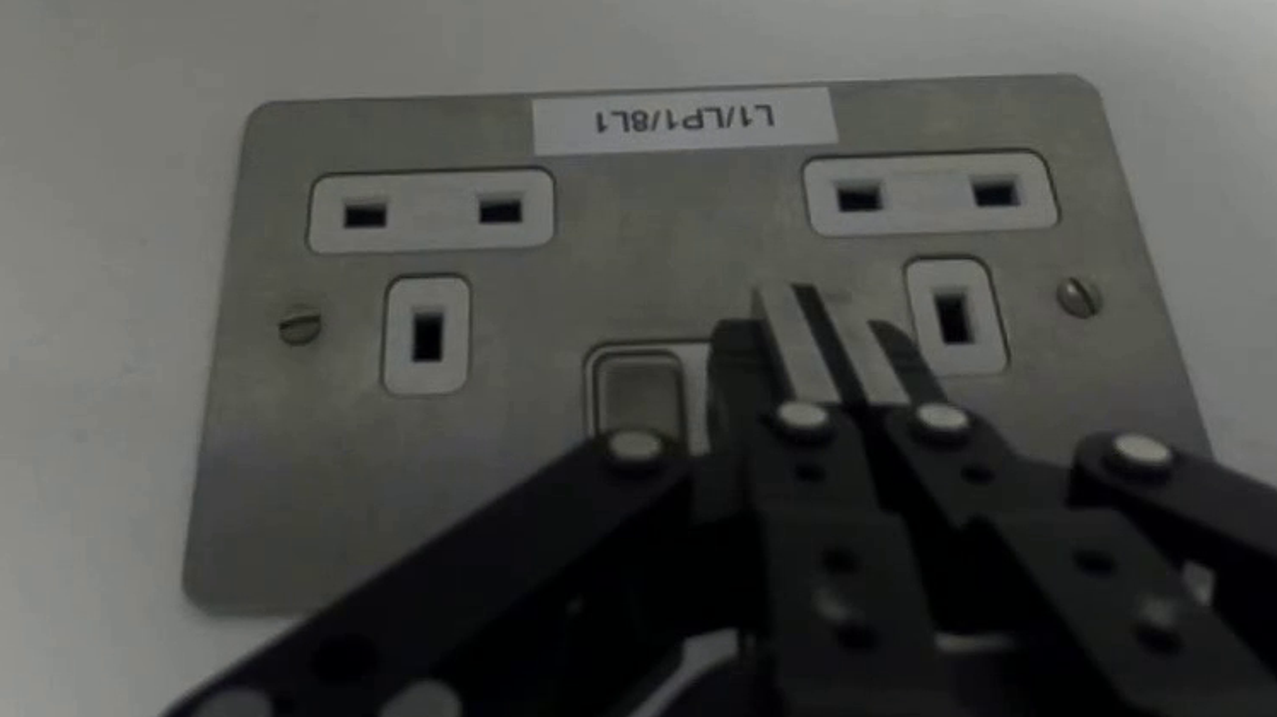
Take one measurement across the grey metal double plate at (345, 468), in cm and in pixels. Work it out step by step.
True size ≈ 14.9 cm
Edge pixels: (214, 370), (1130, 207)
Apparent size = √((1130 − 214)² + (370 − 207)²) = 930 px
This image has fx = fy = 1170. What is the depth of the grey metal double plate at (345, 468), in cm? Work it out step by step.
Distance from the camera = focal length × true size / apparent size = 1170 × 14.9 / 930 = 18.7 cm
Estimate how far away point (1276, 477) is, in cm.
16.9
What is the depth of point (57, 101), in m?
0.207
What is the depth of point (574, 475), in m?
0.116
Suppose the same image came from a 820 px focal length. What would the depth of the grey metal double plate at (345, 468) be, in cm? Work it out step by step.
Distance from the camera = focal length × true size / apparent size = 820 × 14.9 / 930 = 13.1 cm
